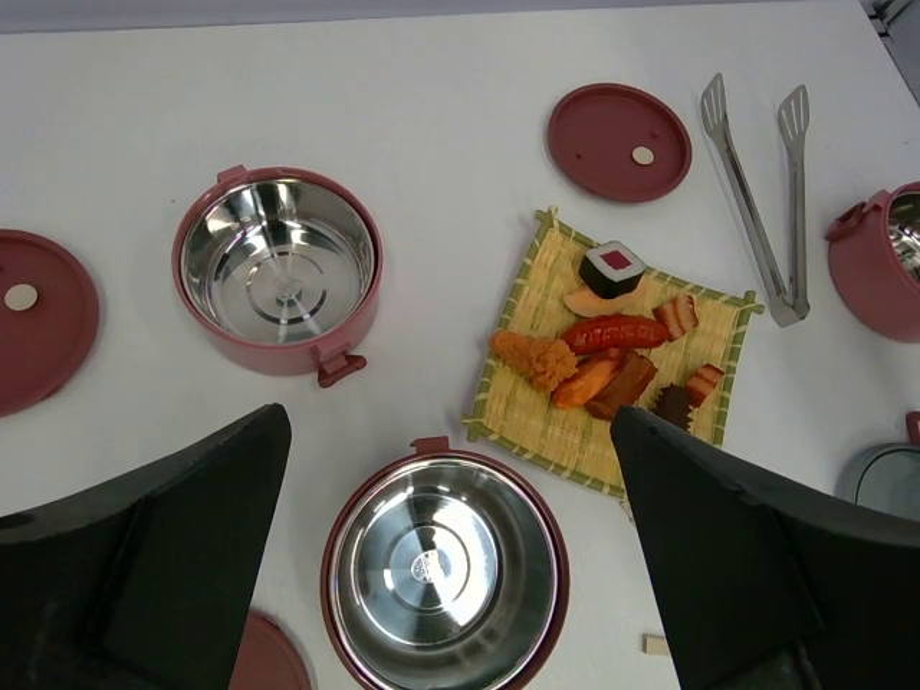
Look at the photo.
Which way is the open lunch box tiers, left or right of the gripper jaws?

left

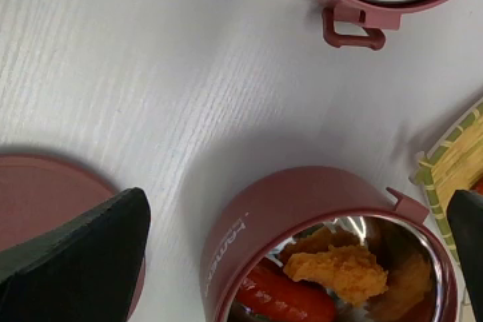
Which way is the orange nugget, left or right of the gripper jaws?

right

